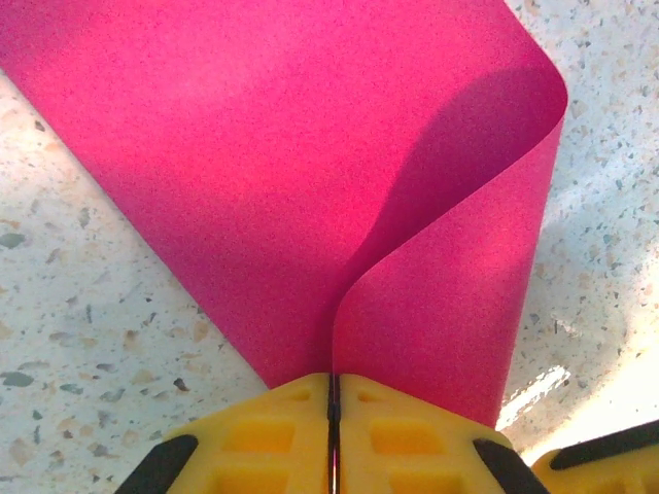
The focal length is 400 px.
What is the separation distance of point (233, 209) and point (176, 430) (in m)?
0.041

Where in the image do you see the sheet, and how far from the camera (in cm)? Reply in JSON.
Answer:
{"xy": [310, 185], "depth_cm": 8.6}

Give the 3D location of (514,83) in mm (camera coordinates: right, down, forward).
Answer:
(45, -40, 97)

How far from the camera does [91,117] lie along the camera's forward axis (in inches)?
2.81

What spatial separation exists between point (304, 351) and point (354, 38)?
69 millimetres

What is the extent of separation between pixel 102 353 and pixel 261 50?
0.222 feet

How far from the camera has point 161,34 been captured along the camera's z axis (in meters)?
0.072

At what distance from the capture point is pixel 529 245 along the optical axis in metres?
0.105

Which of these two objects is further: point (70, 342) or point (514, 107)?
point (514, 107)

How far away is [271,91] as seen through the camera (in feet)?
0.263

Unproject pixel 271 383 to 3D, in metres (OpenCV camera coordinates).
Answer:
(-0.013, 0.031, 0.089)

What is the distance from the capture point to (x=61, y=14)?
0.222ft

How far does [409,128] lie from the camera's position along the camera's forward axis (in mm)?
91

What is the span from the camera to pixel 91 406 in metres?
0.080

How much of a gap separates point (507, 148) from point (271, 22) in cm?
6.3

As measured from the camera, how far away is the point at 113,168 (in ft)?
0.242
